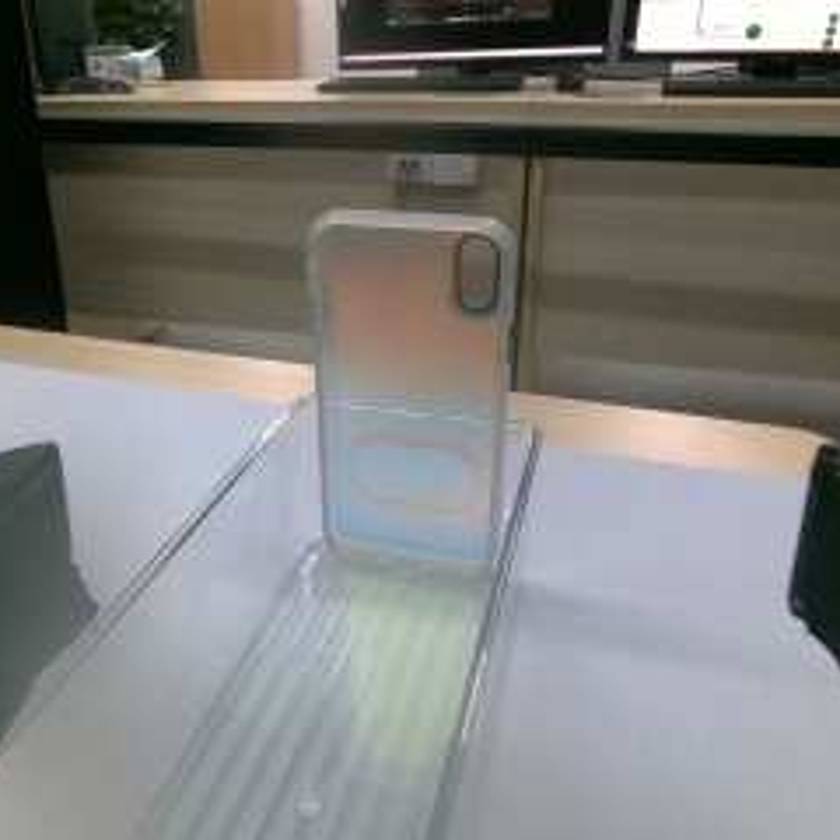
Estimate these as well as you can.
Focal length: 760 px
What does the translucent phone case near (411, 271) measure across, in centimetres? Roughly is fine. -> The width across the translucent phone case near (411, 271) works out to 7 centimetres.
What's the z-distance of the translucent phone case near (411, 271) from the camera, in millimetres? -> The camera is separated from the translucent phone case near (411, 271) by 267 millimetres.
